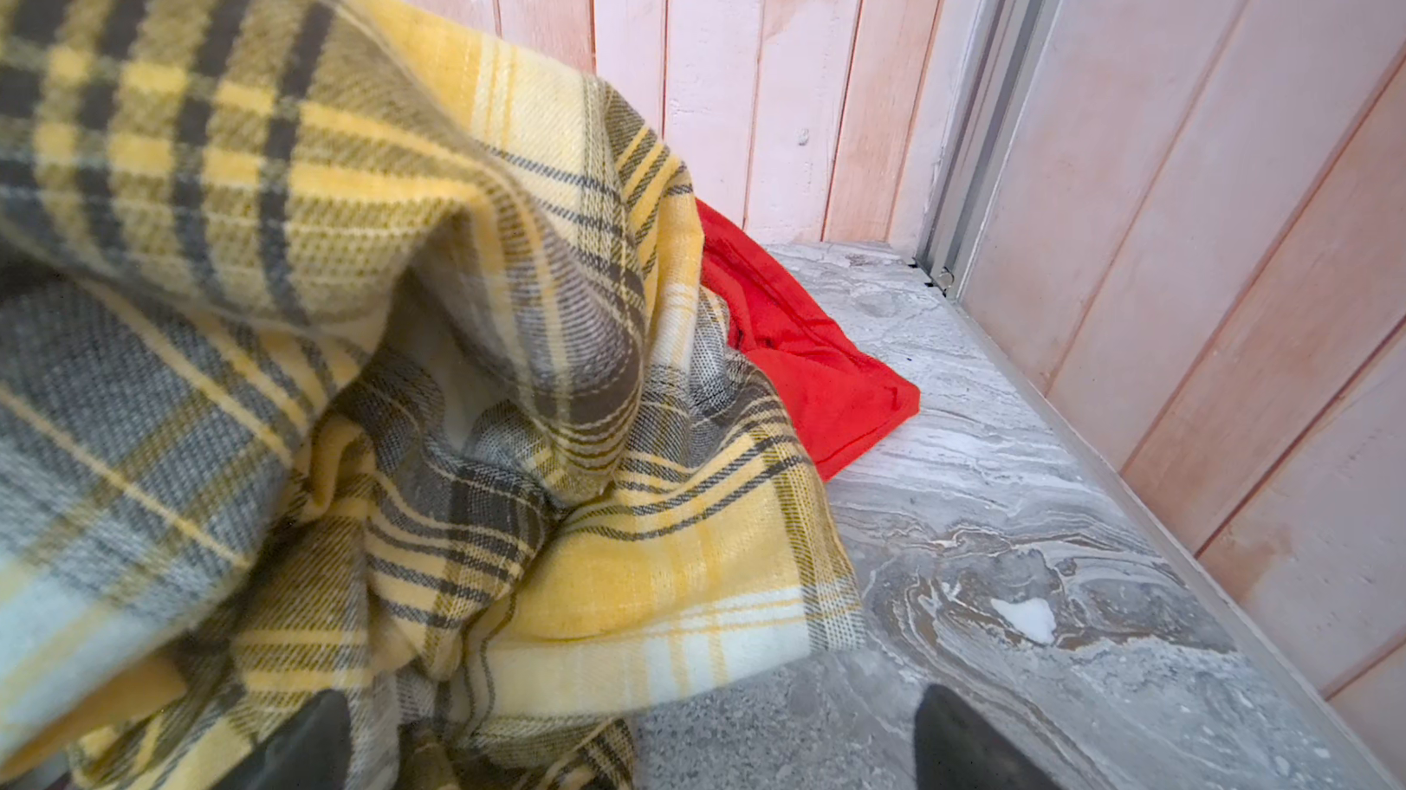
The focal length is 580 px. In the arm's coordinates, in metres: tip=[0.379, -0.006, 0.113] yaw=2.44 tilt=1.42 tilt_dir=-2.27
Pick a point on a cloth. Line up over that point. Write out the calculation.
Cloth: pixel (845, 396)
Spot straight below the gripper: below the picture
Error right in the picture: about 0.106 m
Error up in the picture: about 0.185 m
Picture right, in the arm's axes = (cos(yaw), sin(yaw)) = (cos(2.44), sin(2.44)) = (-0.764, 0.645)
Picture up, in the arm's axes = (-sin(yaw), cos(yaw)) = (-0.645, -0.764)
Move = error right * picture right + error up * picture up = 0.106 * (-0.764, 0.645) + 0.185 * (-0.645, -0.764) = (-0.200, -0.073) m
New position = tip + move = (0.379, -0.006) + (-0.200, -0.073) = (0.179, -0.079) m
Distance to move = sqrt((-0.200)^2 + (-0.073)^2) = 0.213 m
Lined up to begin with (within 0.02 m)? 0.213 >= 0.02, so no
